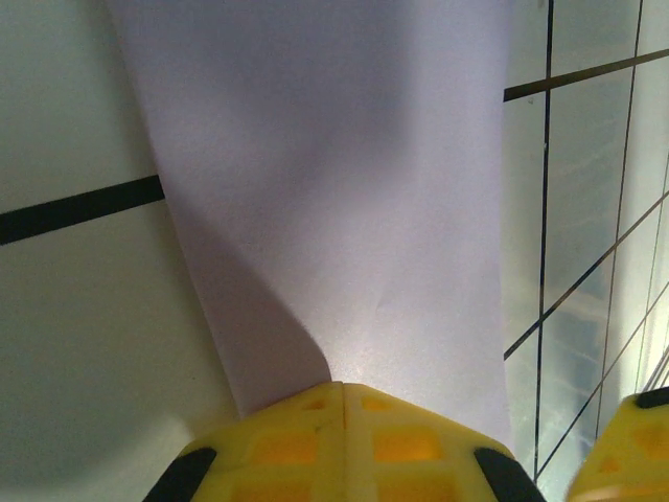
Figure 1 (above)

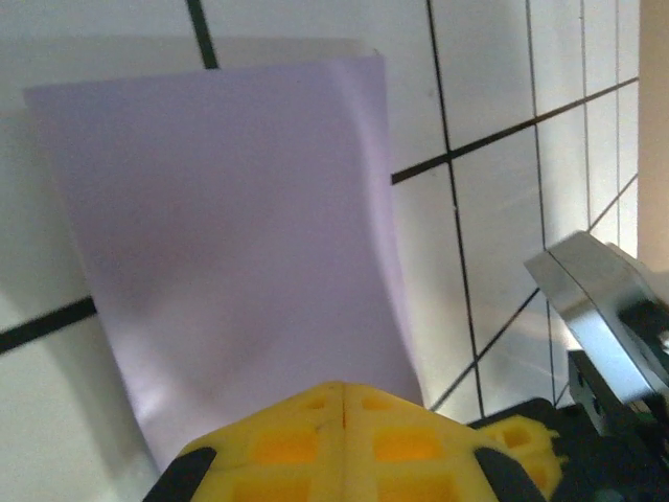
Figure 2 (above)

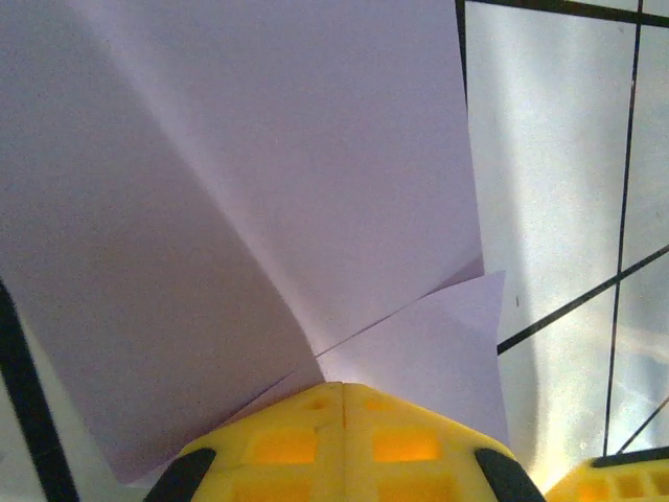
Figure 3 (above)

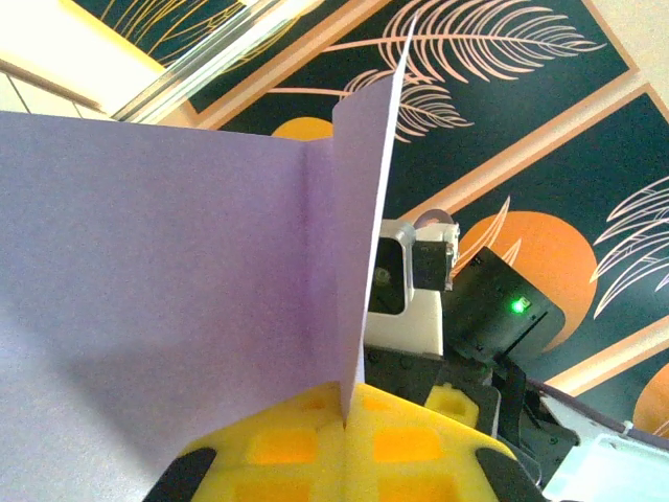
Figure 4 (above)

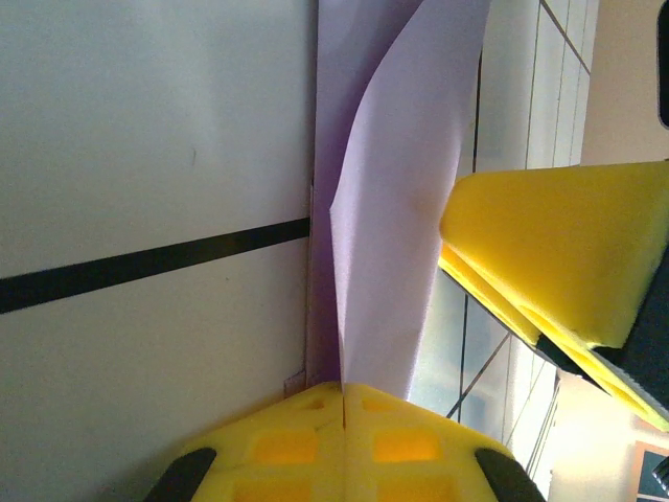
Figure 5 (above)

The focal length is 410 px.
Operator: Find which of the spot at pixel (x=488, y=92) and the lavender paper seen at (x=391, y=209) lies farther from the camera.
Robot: spot at pixel (x=488, y=92)
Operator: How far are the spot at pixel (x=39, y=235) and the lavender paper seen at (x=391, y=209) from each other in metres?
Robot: 0.074
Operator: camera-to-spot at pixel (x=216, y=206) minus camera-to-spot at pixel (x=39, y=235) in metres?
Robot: 0.021
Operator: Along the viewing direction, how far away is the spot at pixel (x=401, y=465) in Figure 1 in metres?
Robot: 0.060
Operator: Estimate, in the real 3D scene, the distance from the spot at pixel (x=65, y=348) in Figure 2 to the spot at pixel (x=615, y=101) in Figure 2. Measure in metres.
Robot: 0.443
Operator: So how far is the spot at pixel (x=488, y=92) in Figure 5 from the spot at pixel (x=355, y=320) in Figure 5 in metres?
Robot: 0.131
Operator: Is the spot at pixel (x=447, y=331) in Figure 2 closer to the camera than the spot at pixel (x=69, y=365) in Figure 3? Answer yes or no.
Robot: no
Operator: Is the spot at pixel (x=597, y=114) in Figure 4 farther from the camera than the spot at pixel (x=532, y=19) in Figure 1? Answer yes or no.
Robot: yes
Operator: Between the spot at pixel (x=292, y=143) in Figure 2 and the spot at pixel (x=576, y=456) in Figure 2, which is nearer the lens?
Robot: spot at pixel (x=292, y=143) in Figure 2
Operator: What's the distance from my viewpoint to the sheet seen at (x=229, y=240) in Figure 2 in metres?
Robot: 0.103
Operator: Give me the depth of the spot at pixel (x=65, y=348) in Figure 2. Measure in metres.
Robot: 0.079
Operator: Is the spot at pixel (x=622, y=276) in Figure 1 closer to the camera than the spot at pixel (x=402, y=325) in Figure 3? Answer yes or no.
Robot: no
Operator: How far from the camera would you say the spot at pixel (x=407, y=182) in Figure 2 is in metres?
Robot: 0.153
